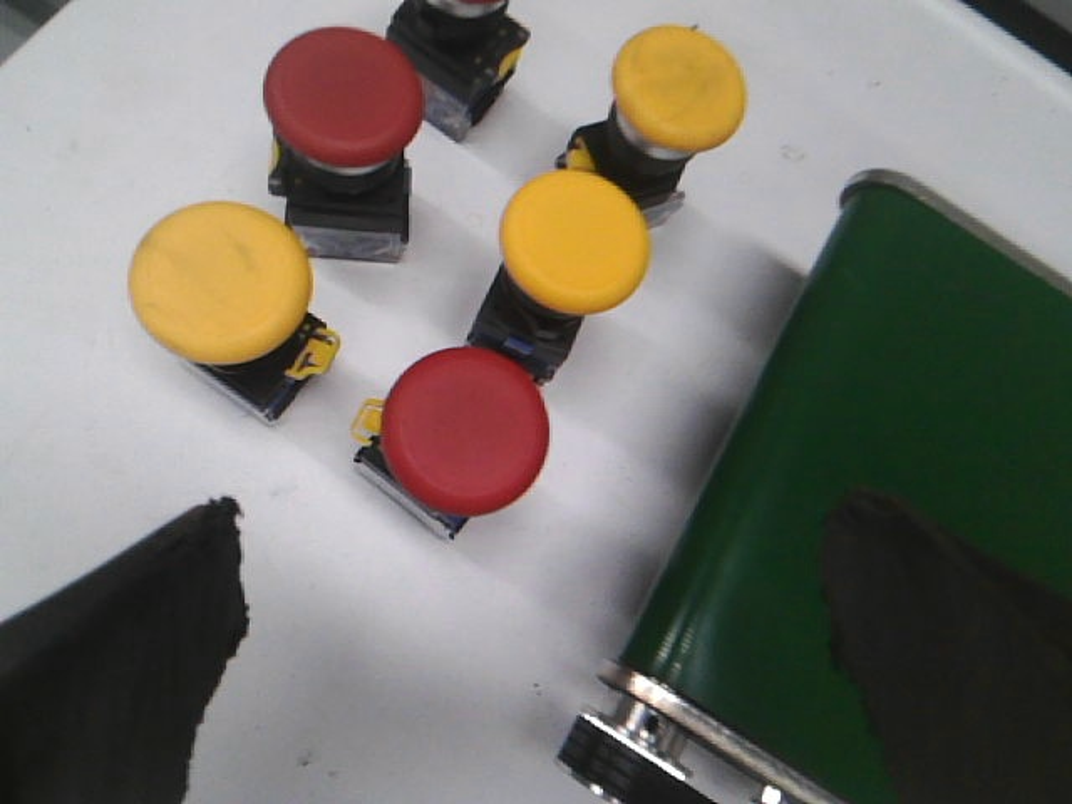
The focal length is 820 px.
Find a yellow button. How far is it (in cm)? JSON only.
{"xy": [221, 275], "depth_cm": 18.2}
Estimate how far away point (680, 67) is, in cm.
22.2
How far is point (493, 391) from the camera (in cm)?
18.6
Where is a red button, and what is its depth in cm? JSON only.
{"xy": [463, 436], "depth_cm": 18.1}
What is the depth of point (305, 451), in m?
0.248
